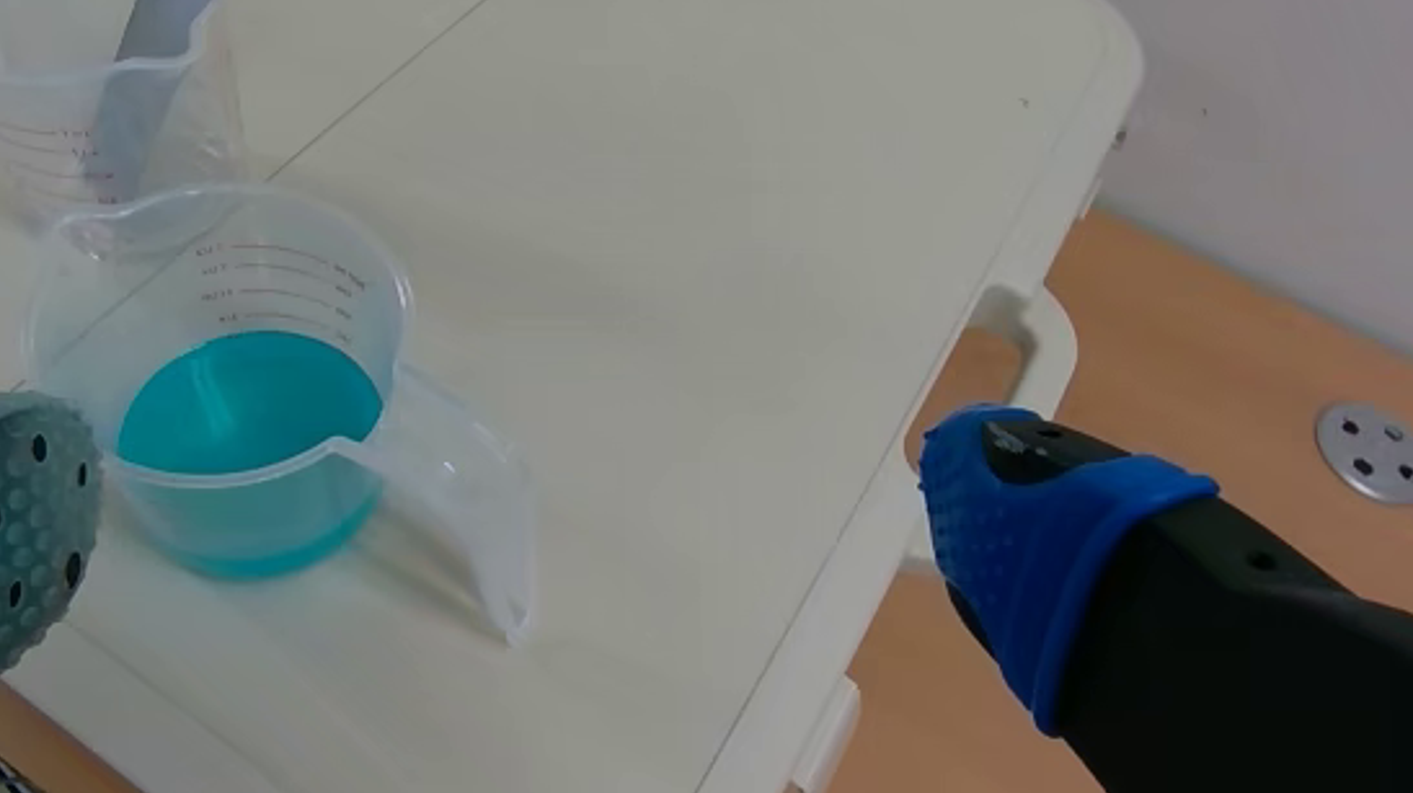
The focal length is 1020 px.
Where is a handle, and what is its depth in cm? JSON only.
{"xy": [448, 466], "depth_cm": 25.9}
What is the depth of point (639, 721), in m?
0.306
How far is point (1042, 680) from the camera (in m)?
0.095
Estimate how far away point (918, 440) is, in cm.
37.8
